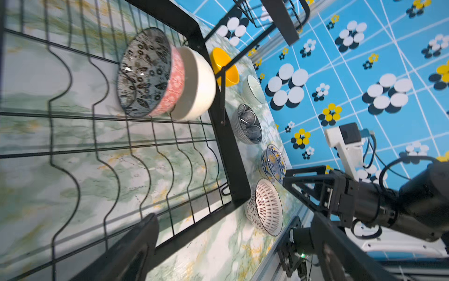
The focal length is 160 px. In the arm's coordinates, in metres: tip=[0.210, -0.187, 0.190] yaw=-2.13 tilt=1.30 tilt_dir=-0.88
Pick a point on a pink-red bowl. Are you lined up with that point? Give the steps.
Pink-red bowl: pixel (173, 82)
Where the gripper would land, going straight down: (119, 245)
Error right in the picture ~ -0.040 m, ignoring height (the point only appears right of the landing spot because of the viewpoint)
Error up in the picture ~ 0.151 m
Picture right, in the arm's axes = (cos(yaw), sin(yaw)) = (cos(-2.13), sin(-2.13)) = (-0.531, -0.848)
Picture up, in the arm's axes = (-sin(yaw), cos(yaw)) = (0.848, -0.531)
Move = error right * picture right + error up * picture up = -0.040 * (-0.531, -0.848) + 0.151 * (0.848, -0.531) = (0.149, -0.046) m
Target = tip + move = (0.210, -0.187) + (0.149, -0.046) = (0.359, -0.233) m
Distance to move = sqrt(0.149**2 + (-0.046)**2) = 0.156 m
Lined up (within 0.02 m)? 0.156 >= 0.02, so no
